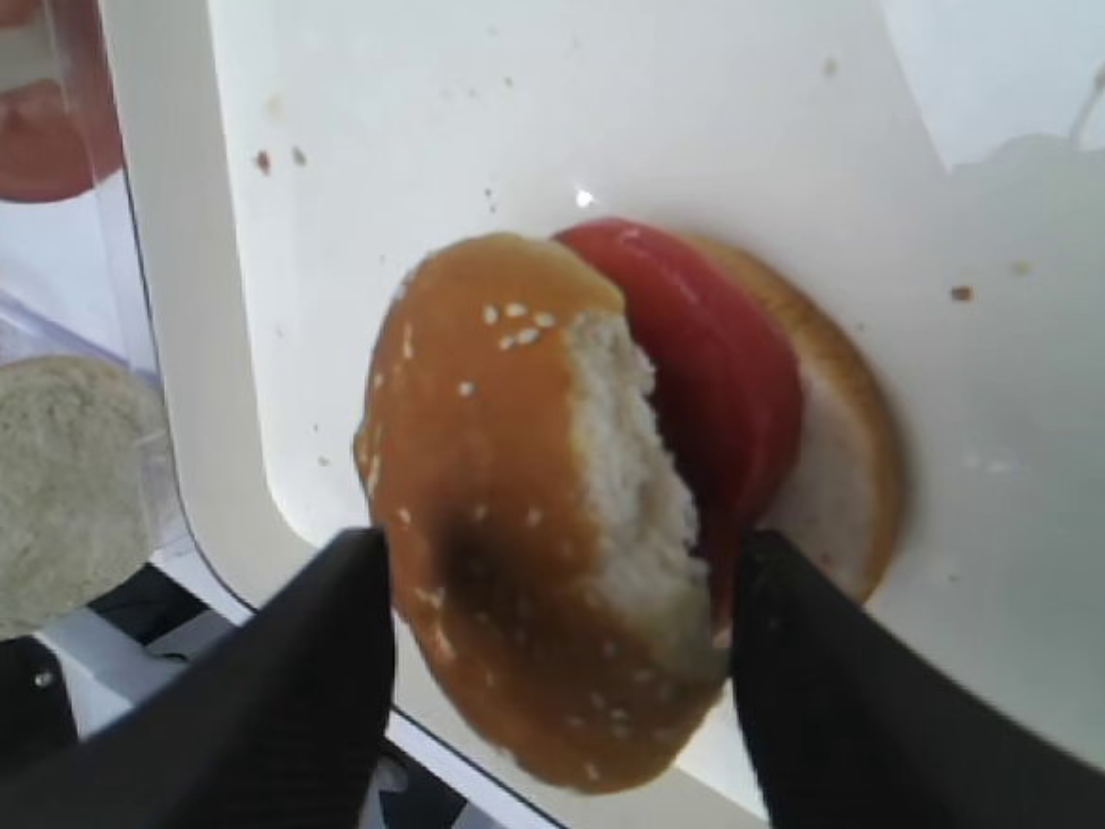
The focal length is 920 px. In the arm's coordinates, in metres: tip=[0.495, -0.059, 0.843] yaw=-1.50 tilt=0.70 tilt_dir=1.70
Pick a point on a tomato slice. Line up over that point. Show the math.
Tomato slice: at (730, 386)
Where the gripper would land: (563, 602)
Offset right in the picture ~ -0.001 m
Offset up in the picture ~ 0.015 m
Picture right, in the arm's axes = (cos(yaw), sin(yaw)) = (cos(-1.50), sin(-1.50)) = (0.071, -0.997)
Picture up, in the arm's axes = (-sin(yaw), cos(yaw)) = (0.997, 0.071)
Move = offset right * picture right + offset up * picture up = -0.001 * (0.071, -0.997) + 0.015 * (0.997, 0.071) = (0.015, 0.002) m
New position = tip + move = (0.495, -0.059) + (0.015, 0.002) = (0.510, -0.057) m
Distance to move = sqrt(0.015**2 + 0.002**2) = 0.015 m
Lined up already (within 0.02 m)? 0.015 < 0.02, so yes
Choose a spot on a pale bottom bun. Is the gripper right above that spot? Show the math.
Pale bottom bun: at (837, 507)
Where the gripper would land: (563, 602)
Offset right in the picture ~ 0.014 m
Offset up in the picture ~ -0.007 m (measured parallel to the ground, though from here the point appears above the landing spot)
Picture right, in the arm's axes = (cos(yaw), sin(yaw)) = (cos(-1.50), sin(-1.50)) = (0.071, -0.997)
Picture up, in the arm's axes = (-sin(yaw), cos(yaw)) = (0.997, 0.071)
Move = offset right * picture right + offset up * picture up = 0.014 * (0.071, -0.997) + (-0.007) * (0.997, 0.071) = (-0.006, -0.014) m
New position = tip + move = (0.495, -0.059) + (-0.006, -0.014) = (0.489, -0.073) m
Distance to move = sqrt((-0.006)**2 + (-0.014)**2) = 0.015 m
Lined up (within 0.02 m)? 0.015 < 0.02, so yes
